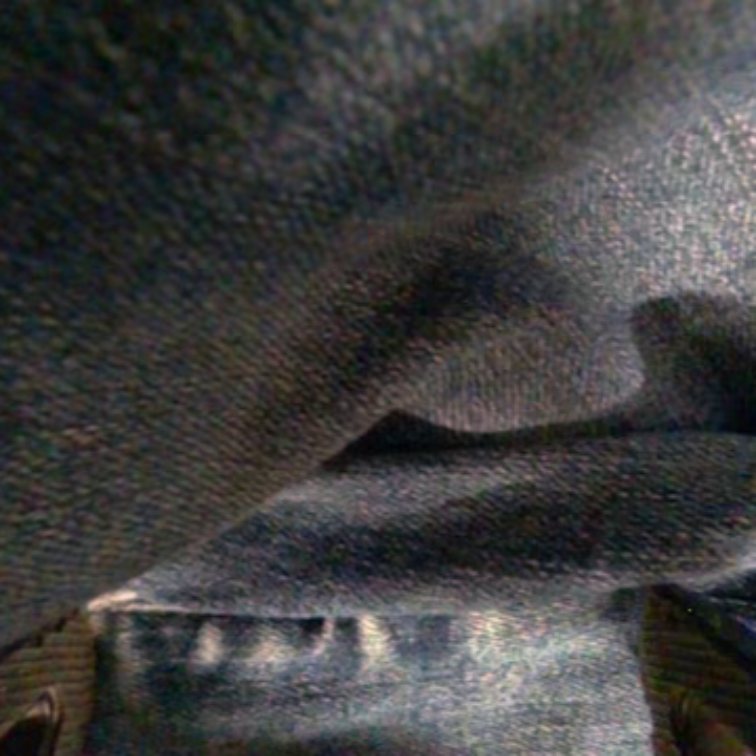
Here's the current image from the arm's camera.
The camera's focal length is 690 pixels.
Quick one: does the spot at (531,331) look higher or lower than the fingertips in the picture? higher
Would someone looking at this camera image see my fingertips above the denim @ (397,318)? no
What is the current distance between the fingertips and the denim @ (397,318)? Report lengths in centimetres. 4.4 centimetres
